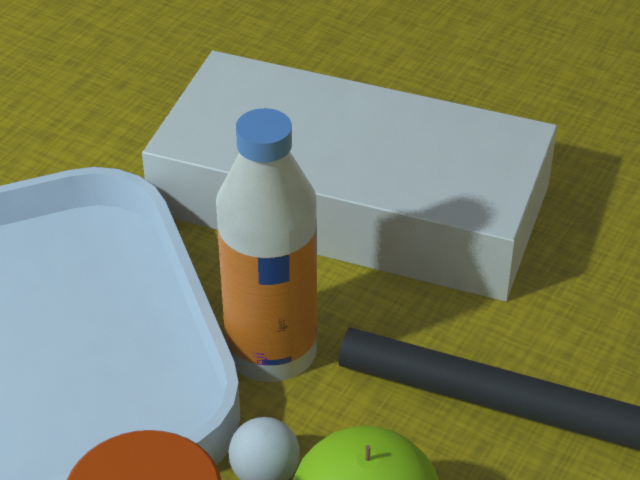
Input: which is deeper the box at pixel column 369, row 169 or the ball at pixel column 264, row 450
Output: box
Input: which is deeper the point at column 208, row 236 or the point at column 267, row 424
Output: point at column 208, row 236
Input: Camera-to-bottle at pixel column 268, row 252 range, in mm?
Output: 795
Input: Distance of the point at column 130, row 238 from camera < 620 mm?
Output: no
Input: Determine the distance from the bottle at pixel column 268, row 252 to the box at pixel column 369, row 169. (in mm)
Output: 156
